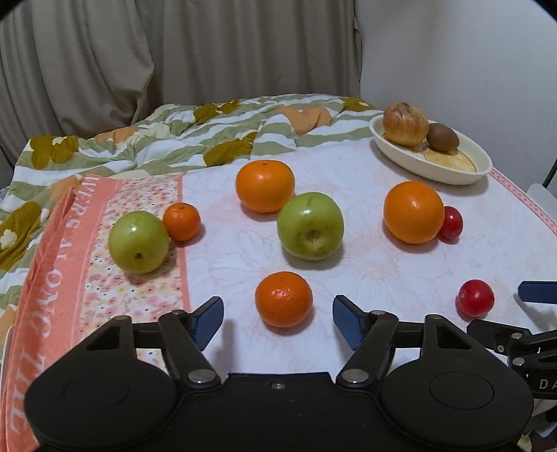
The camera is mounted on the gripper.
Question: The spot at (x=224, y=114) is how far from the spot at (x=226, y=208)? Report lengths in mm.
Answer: About 931 mm.

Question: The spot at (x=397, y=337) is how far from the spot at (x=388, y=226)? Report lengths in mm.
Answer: About 143 mm.

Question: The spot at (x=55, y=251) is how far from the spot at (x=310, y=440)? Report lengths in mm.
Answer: About 324 mm.

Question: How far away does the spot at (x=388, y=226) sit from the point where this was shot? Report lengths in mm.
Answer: Roughly 215 mm.

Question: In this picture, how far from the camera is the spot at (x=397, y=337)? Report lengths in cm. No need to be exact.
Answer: Looks like 9 cm.

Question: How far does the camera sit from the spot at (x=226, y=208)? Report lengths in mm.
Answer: It's roughly 267 mm from the lens.

